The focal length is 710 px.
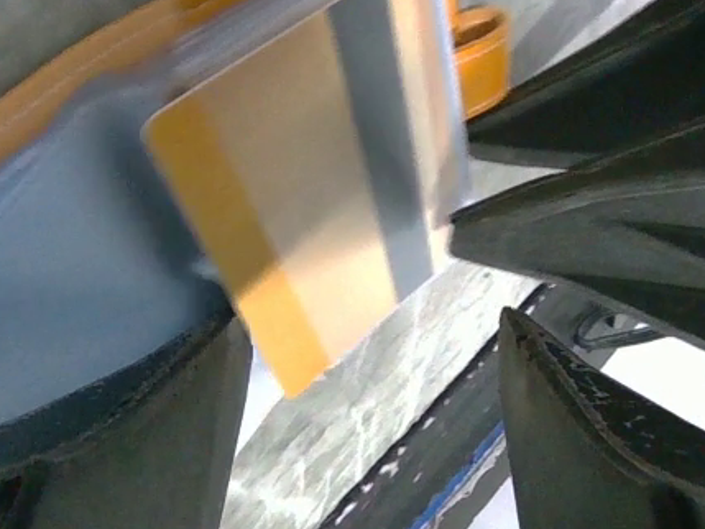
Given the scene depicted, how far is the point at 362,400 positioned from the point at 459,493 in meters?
0.121

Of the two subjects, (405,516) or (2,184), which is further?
(405,516)

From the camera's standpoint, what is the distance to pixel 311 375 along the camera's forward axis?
0.167 metres

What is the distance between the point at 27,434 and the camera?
8.4 centimetres

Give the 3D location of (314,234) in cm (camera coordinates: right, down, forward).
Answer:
(-0.7, -0.6, 14.4)

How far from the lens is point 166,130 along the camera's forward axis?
4.41 inches

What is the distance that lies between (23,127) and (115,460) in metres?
0.052

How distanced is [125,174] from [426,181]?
69 mm

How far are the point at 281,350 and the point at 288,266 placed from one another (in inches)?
0.84

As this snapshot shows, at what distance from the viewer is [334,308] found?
160 mm

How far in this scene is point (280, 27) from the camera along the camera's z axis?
0.117 metres

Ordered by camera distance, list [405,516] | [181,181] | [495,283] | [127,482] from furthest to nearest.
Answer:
[405,516], [495,283], [181,181], [127,482]

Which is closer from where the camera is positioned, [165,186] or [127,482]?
[127,482]

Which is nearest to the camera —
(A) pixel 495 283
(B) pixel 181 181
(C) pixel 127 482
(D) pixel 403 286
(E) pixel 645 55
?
(C) pixel 127 482

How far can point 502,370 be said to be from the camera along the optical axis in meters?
0.140

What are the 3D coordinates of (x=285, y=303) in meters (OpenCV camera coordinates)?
(-0.014, 0.008, 0.148)

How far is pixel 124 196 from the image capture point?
0.118m

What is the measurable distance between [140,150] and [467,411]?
0.663 ft

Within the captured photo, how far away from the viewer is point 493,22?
0.552ft

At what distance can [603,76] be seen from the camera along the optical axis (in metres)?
0.154

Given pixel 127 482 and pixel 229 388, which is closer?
pixel 127 482

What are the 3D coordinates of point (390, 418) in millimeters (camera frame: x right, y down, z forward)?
(13, 51, 238)

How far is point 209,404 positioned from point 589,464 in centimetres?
6.6
